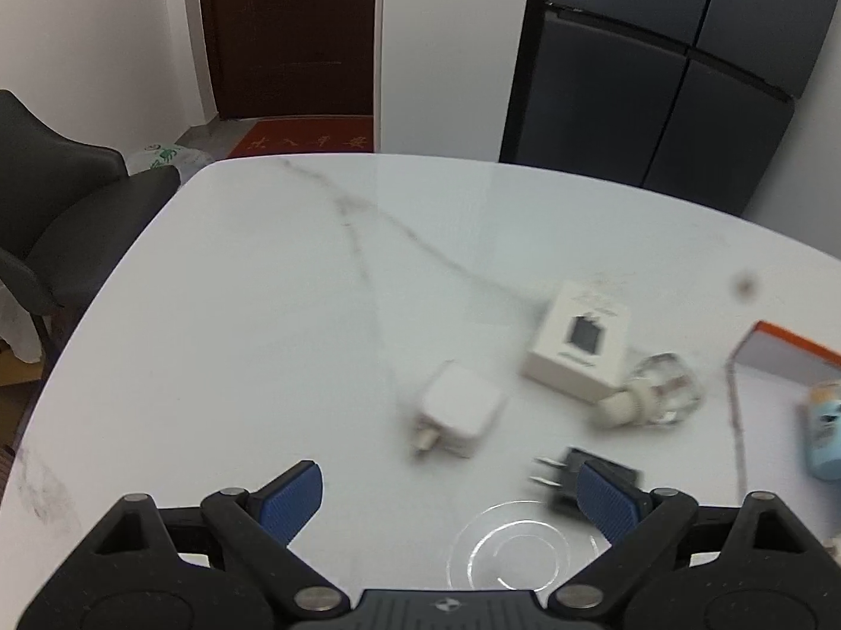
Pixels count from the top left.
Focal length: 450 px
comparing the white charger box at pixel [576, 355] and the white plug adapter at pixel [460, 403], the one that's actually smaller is the white plug adapter.
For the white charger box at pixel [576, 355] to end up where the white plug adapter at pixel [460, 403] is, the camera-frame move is 0.071 m left, 0.027 m down and 0.027 m back.
